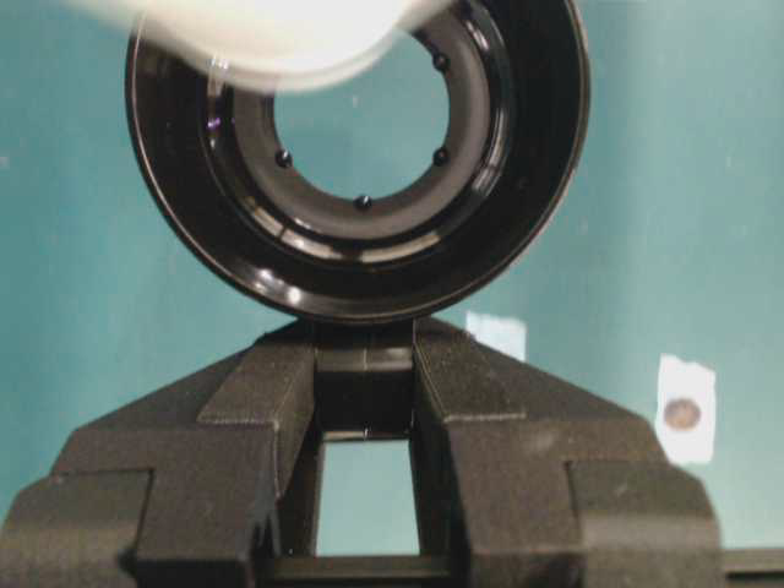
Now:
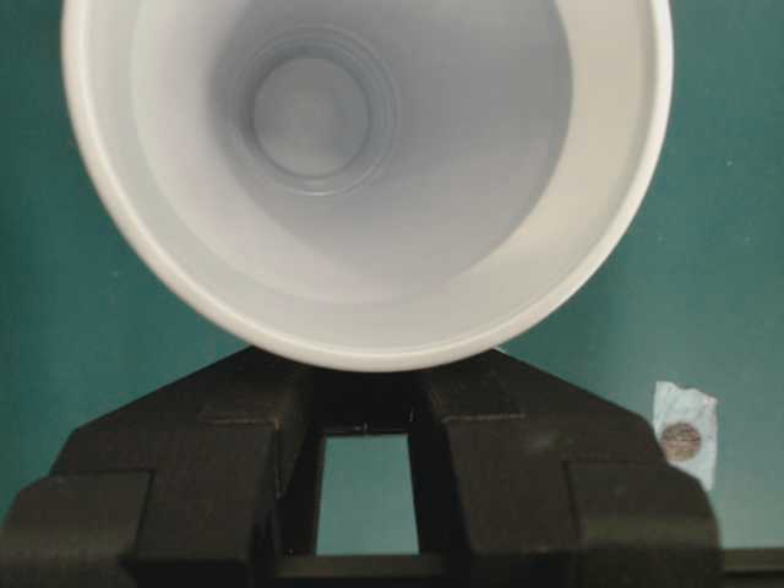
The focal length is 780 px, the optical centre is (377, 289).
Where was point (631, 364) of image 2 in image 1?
[638, 342]
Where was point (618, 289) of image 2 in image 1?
[626, 274]
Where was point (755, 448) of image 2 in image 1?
[750, 422]
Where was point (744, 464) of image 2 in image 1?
[740, 437]
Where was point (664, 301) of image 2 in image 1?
[668, 286]
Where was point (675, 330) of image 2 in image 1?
[678, 312]
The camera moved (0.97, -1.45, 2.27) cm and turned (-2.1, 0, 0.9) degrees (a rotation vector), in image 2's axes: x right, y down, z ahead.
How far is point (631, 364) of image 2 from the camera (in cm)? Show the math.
Same point in image 1: (638, 342)
Lens distortion: small
With the camera's turn undone = (638, 342) rotated by (2.1, 0, -0.9) degrees = (638, 309)
Parallax in y = 309 - 364 = -55 px
Pixels from centre = 309 - 289 = 20 px
Depth = (focal length * move down - pixels from centre * move ahead) / parallax = (780 * (-1.45) - 20 * 2.27) / (-55) = (-1131 - 45.4) / (-55) = -1176.4 / (-55) = 21.4 cm
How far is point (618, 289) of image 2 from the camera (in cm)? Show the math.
Same point in image 1: (626, 274)
Lens distortion: small
With the camera's turn undone = (626, 274) rotated by (2.1, 0, -0.9) degrees = (626, 241)
Parallax in y = 241 - 289 = -48 px
Pixels from centre = 241 - 289 = -48 px
Depth = (focal length * move down - pixels from centre * move ahead) / parallax = (780 * (-1.45) - (-48) * 2.27) / (-48) = (-1131 - (-108.96)) / (-48) = -1022.04 / (-48) = 21.3 cm
